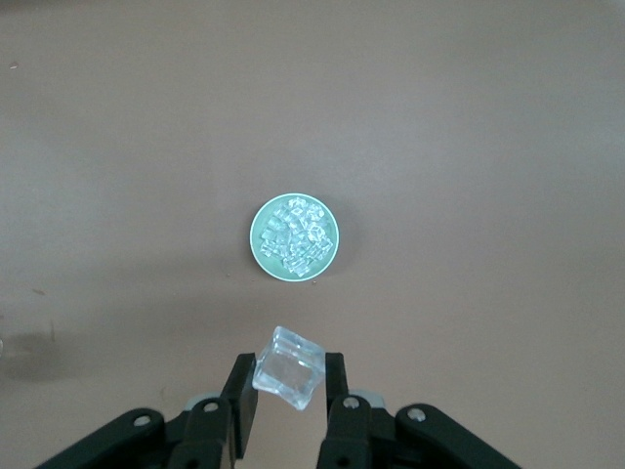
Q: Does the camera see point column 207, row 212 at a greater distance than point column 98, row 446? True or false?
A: true
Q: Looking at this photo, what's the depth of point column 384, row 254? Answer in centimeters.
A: roughly 63.5 centimetres
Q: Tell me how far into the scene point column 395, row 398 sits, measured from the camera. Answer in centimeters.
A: roughly 65.8 centimetres
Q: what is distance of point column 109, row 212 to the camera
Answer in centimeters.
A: roughly 60.8 centimetres
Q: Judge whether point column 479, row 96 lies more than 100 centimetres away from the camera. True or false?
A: false
